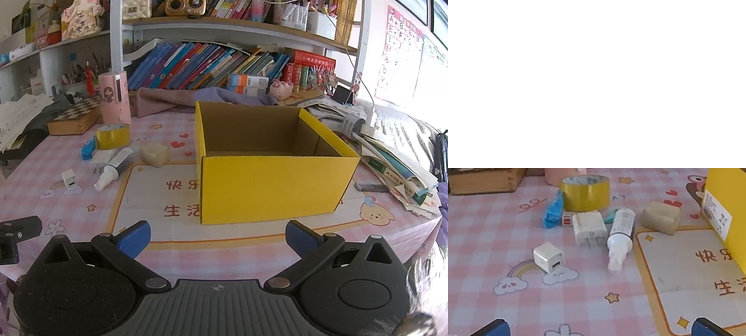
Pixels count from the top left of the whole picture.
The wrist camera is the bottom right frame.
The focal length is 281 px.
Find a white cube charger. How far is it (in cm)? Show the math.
Location: (549, 257)
Edges: (541, 244), (556, 270)
Size in the image = sqrt((556 - 541)^2 + (270 - 244)^2) = 30 px
True size: about 3.8 cm
Distance = focal length * true size / size in the image = 281 * 3.8 / 30 = 35.6 cm
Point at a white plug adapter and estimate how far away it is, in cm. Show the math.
Location: (589, 228)
Edges: (574, 231), (606, 227)
Size in the image = sqrt((606 - 574)^2 + (231 - 227)^2) = 32 px
True size: about 4.6 cm
Distance = focal length * true size / size in the image = 281 * 4.6 / 32 = 40.4 cm
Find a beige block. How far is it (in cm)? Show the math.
Location: (661, 217)
Edges: (642, 212), (679, 222)
Size in the image = sqrt((679 - 642)^2 + (222 - 212)^2) = 38 px
True size: about 5.9 cm
Distance = focal length * true size / size in the image = 281 * 5.9 / 38 = 43.6 cm
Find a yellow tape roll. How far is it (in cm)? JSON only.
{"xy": [586, 192], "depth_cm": 43.6}
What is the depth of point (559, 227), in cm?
43.8
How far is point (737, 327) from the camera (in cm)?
28.8
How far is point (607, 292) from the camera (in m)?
0.330
